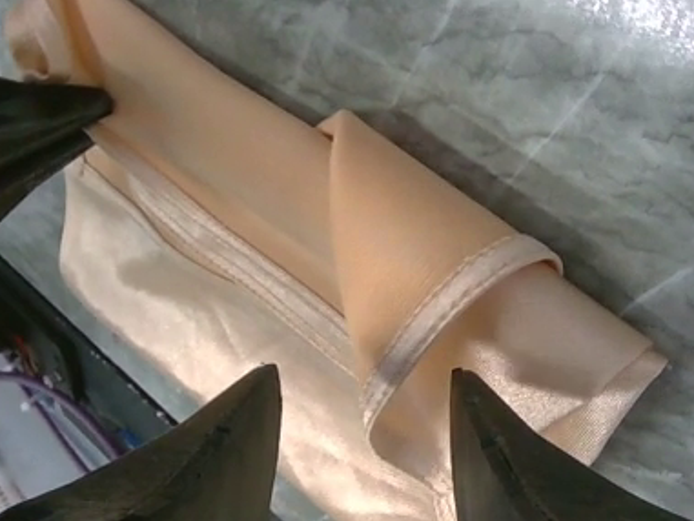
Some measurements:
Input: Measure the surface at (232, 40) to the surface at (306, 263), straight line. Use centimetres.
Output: Approximately 6.7 centimetres
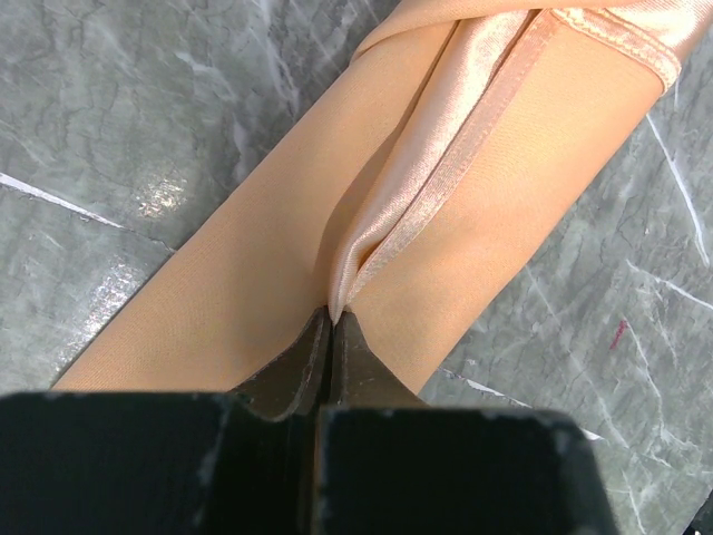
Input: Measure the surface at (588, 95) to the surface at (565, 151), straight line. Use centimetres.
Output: Approximately 1.8 centimetres
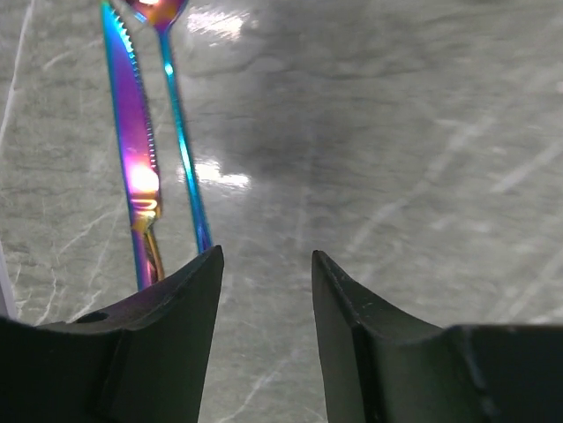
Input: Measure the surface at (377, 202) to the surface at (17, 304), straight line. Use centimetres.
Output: Approximately 26.0 centimetres
